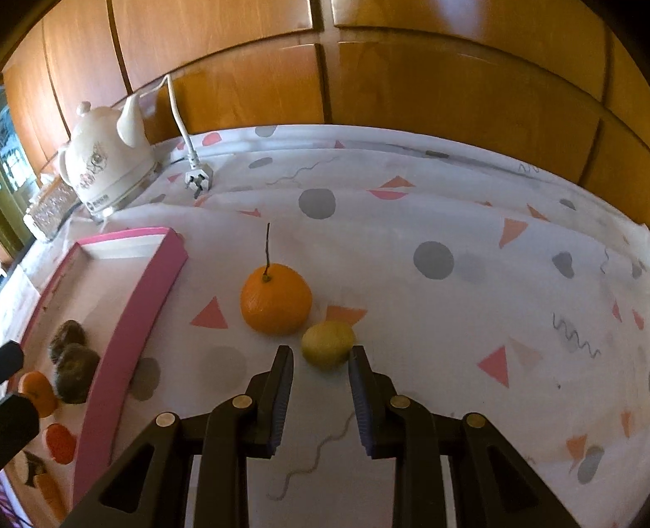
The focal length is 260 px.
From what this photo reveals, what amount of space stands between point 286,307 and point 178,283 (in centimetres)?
9.9

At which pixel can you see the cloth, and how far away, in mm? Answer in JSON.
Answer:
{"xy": [451, 227], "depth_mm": 178}

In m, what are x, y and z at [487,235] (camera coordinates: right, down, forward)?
(0.127, -0.025, 0.171)

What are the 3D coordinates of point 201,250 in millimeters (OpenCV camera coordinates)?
(-99, -12, 189)

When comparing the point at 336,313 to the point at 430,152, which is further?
the point at 430,152

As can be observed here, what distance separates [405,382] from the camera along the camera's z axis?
11.9 cm

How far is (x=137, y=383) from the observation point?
4.57 inches

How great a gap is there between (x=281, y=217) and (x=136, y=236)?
13.0cm

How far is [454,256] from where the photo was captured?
17.1cm

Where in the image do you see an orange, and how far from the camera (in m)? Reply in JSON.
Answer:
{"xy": [276, 299], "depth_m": 0.126}

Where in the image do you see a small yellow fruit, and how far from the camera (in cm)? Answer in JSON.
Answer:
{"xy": [328, 345], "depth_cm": 11.9}

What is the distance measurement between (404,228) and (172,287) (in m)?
0.18

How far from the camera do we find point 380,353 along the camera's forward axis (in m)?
0.13

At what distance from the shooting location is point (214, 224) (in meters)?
0.20

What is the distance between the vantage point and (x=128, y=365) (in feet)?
0.37

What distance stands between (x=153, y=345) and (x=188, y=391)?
0.04 m

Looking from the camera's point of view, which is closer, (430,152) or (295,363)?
(295,363)

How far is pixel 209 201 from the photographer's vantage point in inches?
8.63

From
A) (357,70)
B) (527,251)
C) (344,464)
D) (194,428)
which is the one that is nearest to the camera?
(194,428)

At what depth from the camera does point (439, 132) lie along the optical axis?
0.27 metres
